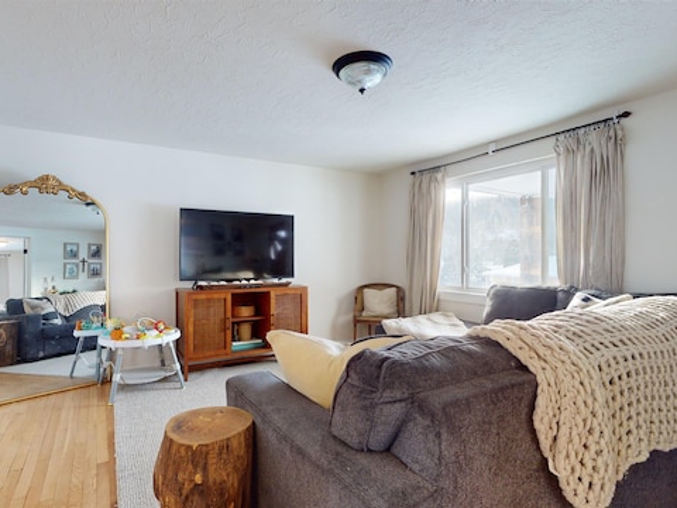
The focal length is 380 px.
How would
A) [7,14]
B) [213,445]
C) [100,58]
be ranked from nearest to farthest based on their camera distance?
[213,445] < [7,14] < [100,58]

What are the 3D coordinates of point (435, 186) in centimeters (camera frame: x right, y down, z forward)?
(98, -69, 408)

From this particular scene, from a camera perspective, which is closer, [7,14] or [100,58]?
[7,14]

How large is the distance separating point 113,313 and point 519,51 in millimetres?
3497

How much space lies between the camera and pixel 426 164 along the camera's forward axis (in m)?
4.26

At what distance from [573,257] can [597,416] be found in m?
2.33

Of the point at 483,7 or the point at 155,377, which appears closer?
the point at 483,7

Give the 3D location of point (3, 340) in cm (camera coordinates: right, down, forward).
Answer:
(-250, 65, 265)

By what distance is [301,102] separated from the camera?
8.48 ft

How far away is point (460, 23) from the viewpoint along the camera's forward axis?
5.85ft

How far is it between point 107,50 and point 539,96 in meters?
2.59

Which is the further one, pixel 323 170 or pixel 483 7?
pixel 323 170

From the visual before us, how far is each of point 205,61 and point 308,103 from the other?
788 mm

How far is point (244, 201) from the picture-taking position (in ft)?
12.9

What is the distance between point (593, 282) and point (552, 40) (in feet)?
5.63

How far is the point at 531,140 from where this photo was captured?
3.31 metres

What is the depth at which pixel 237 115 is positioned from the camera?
276 cm

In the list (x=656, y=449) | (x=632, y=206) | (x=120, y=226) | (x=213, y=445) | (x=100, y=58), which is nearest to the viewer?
(x=213, y=445)

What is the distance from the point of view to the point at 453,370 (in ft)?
3.00

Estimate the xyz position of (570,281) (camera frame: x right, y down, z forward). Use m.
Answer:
(1.70, 0.20, 3.00)

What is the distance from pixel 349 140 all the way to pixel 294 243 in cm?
125

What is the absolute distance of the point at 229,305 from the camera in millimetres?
3373

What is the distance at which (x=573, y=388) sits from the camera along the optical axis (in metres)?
0.97
